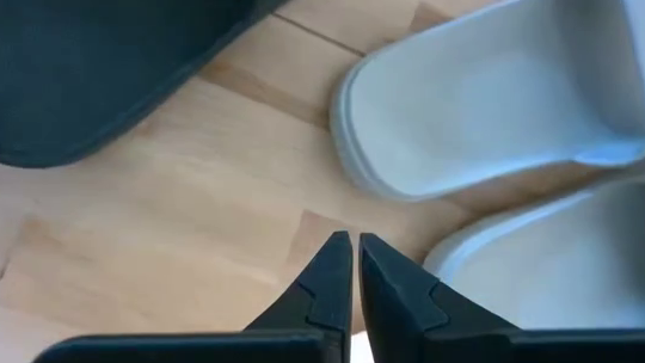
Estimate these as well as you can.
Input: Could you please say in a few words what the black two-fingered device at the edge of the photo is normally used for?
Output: Grasping and picking up objects
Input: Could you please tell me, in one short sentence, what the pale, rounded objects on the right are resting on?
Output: The pale, rounded objects are resting on a light wooden surface.
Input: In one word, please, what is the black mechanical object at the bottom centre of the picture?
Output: Gripper
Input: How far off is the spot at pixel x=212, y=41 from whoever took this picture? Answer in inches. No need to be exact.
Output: 7 inches.
